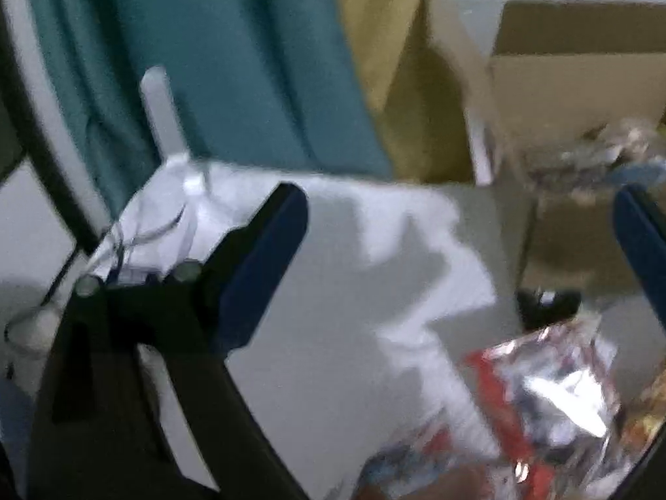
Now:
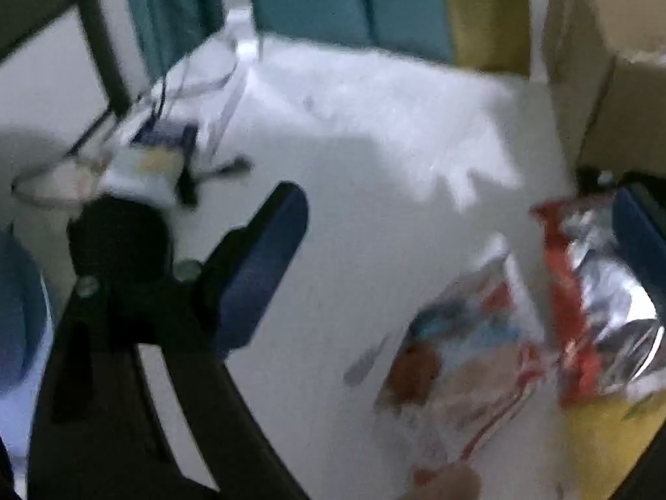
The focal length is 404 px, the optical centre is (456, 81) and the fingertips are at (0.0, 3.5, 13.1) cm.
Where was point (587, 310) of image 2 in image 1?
[530, 435]
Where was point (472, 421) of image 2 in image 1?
out of view
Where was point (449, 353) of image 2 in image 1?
[396, 492]
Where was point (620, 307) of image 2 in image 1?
[562, 426]
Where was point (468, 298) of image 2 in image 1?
[411, 444]
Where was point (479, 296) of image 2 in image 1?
[421, 442]
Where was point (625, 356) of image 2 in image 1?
[572, 466]
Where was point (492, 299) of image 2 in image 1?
[432, 444]
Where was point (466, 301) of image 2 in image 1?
[409, 447]
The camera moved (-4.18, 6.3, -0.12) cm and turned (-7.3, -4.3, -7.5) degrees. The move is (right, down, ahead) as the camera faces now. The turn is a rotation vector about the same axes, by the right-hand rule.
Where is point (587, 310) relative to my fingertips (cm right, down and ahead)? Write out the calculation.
Match in image 1: (530, 435)
Lens distortion: too large to triangulate
Depth by eye ~ 18.7 cm
Right of the camera ~ 7.1 cm
Down from the camera ~ 12.5 cm
Offset = (right, down, depth) - fingertips = (7.1, 12.5, 18.7) - (0.0, 3.5, 13.1) = (7.1, 9.0, 5.6) cm
Would the fingertips close on that exact spot? no
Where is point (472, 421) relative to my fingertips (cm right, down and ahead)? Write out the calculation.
Match in image 1: out of view, so can't triangulate
Depth by eye ~ 11.4 cm
Right of the camera ~ 0.6 cm
Down from the camera ~ 13.1 cm
Offset = (right, down, depth) - fingertips = (0.6, 13.1, 11.4) - (0.0, 3.5, 13.1) = (0.6, 9.6, -1.7) cm
Would the fingertips close on that exact spot? no
